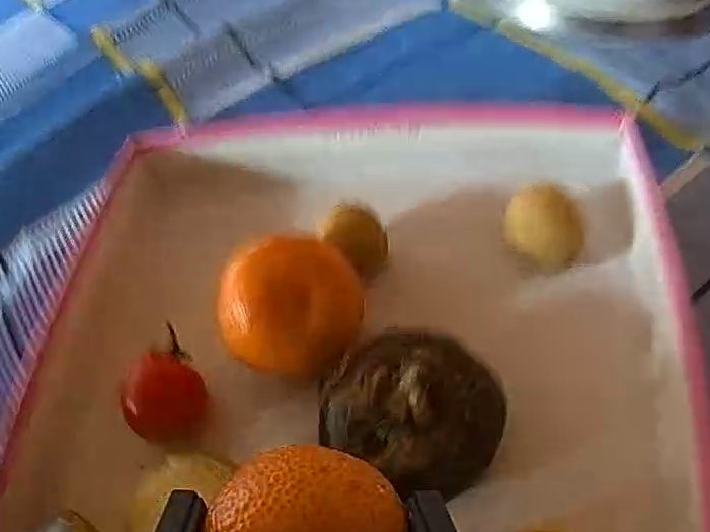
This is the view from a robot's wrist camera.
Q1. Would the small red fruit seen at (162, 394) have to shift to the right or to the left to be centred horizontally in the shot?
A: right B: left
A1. A

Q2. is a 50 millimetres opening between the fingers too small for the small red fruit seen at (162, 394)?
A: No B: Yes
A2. A

